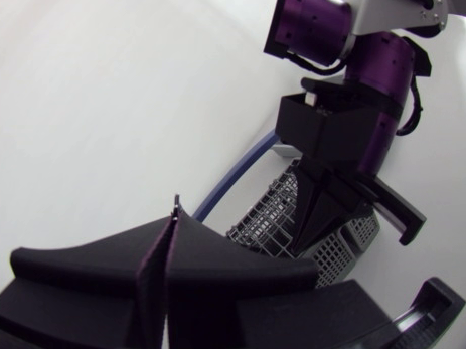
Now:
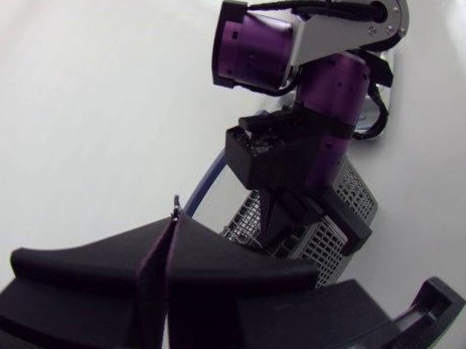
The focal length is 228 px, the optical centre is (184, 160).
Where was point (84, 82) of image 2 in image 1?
[95, 70]
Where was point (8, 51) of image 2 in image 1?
[23, 30]
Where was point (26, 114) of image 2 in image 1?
[34, 94]
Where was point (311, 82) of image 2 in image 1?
moved
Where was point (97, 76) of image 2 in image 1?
[109, 66]
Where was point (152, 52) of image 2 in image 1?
[166, 49]
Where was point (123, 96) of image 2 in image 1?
[133, 88]
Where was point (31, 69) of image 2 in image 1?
[44, 51]
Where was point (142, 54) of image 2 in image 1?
[156, 50]
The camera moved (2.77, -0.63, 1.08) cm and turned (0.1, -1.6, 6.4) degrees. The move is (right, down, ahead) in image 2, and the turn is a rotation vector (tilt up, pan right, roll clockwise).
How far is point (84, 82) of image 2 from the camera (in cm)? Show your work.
In image 1: (95, 70)
Lens distortion: too large to triangulate
Depth by eye ≈ 71.2 cm
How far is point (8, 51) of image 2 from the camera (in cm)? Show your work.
In image 1: (23, 30)
Lens distortion: too large to triangulate
Depth by eye ≈ 62.7 cm
